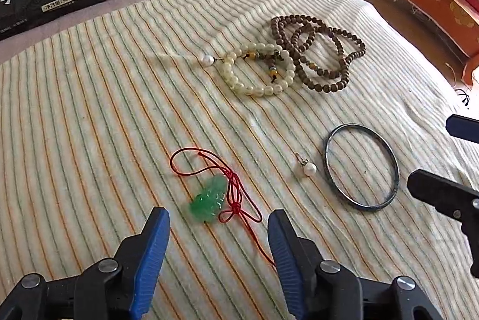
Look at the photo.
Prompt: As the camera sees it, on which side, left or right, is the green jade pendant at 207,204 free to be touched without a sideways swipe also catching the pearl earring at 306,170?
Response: left

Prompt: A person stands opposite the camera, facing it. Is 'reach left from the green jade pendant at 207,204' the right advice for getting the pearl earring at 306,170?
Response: yes

